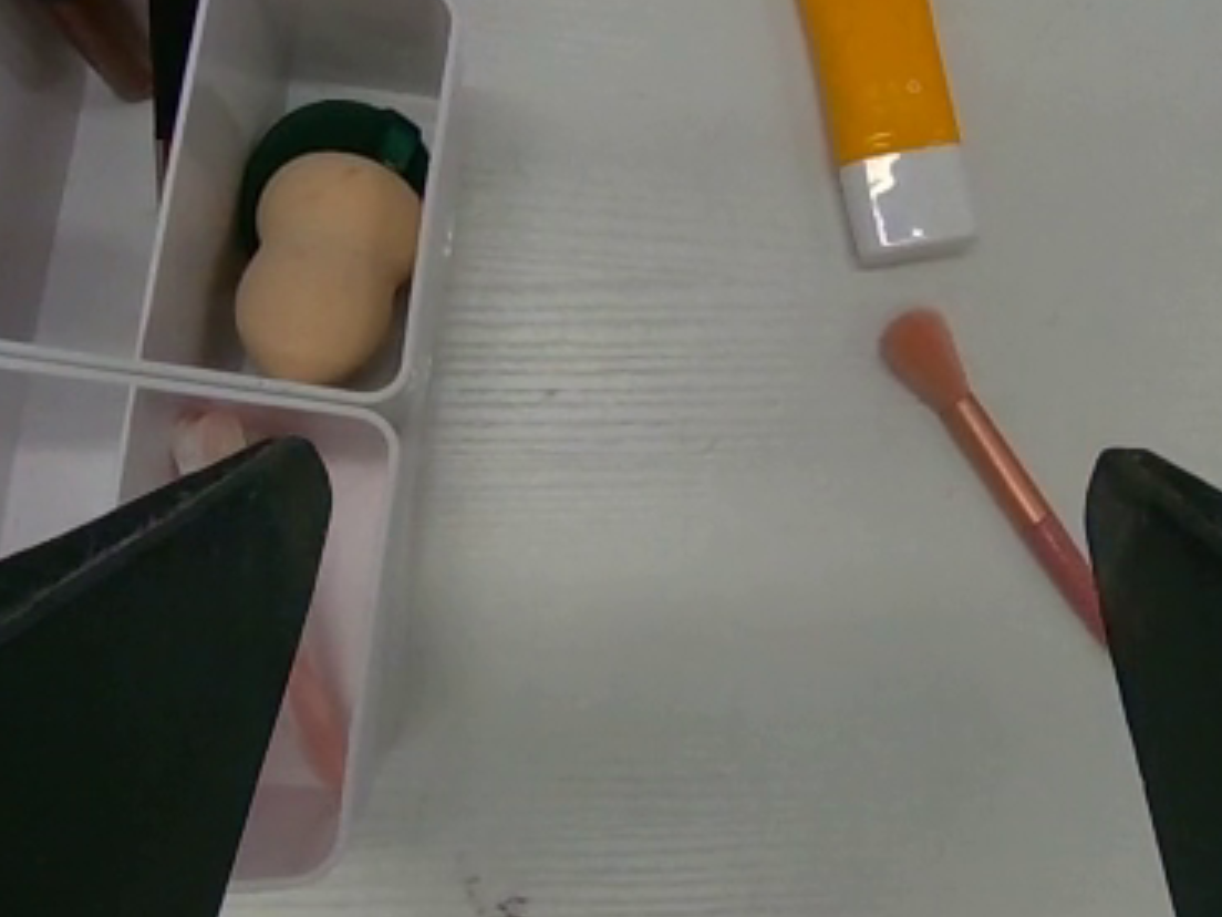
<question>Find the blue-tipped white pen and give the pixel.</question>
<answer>not in the image</answer>
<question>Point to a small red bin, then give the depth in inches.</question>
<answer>no small red bin in this image</answer>
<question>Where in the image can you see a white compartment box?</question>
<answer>column 420, row 38</answer>
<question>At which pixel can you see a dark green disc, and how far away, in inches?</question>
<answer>column 343, row 137, 12.1 inches</answer>
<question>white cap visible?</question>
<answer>yes</answer>
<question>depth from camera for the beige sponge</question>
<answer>10.8 inches</answer>
